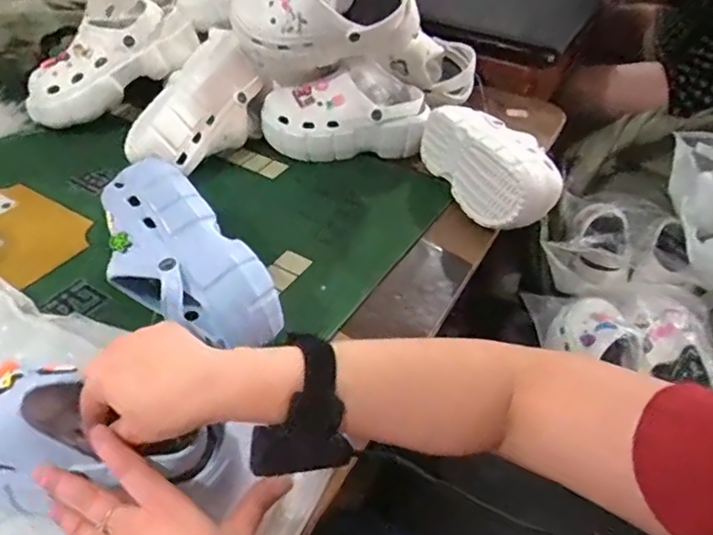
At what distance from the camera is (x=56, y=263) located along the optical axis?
2.335 ft

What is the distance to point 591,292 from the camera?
967 mm

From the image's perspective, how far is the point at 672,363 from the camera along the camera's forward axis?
0.81 meters

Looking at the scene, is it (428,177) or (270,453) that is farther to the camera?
(428,177)

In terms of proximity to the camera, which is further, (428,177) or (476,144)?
(428,177)

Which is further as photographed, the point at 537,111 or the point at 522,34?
the point at 522,34

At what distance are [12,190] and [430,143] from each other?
585mm

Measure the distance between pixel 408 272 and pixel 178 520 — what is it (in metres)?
0.42

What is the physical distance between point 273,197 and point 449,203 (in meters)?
0.25

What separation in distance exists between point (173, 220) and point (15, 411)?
0.794 ft

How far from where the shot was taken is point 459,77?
0.94m

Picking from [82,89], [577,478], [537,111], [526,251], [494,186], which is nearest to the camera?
[577,478]

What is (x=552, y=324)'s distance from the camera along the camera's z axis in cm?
94.2

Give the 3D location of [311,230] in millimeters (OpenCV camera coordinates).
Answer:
(-61, -50, 789)

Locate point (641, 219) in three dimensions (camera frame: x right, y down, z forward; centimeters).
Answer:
(52.1, -8.7, 104.4)

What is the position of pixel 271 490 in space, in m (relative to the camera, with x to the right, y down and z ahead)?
(-0.061, 0.160, 0.417)

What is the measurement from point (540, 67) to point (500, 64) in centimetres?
7.9

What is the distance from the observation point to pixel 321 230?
2.598 feet

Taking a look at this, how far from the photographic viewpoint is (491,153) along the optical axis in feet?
2.37

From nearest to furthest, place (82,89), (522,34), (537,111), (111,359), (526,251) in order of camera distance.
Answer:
1. (111,359)
2. (82,89)
3. (537,111)
4. (526,251)
5. (522,34)

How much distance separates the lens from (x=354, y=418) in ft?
1.35

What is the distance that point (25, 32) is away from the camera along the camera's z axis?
1361 mm

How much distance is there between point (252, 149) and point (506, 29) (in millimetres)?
1041
